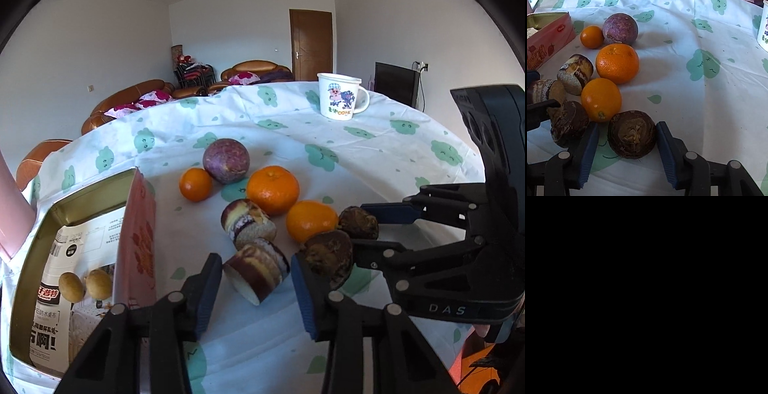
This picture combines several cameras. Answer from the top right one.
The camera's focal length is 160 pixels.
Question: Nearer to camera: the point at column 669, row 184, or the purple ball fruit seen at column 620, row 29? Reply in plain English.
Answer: The closer one is the point at column 669, row 184.

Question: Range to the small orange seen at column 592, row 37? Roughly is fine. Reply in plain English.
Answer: Roughly 0.19 meters from the viewpoint.

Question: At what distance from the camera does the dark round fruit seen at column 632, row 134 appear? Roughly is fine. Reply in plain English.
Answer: 0.10 meters.

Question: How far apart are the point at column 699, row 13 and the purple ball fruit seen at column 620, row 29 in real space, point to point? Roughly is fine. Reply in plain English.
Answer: 0.24 meters

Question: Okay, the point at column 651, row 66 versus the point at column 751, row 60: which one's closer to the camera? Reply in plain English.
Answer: Pretty sure it's the point at column 651, row 66.

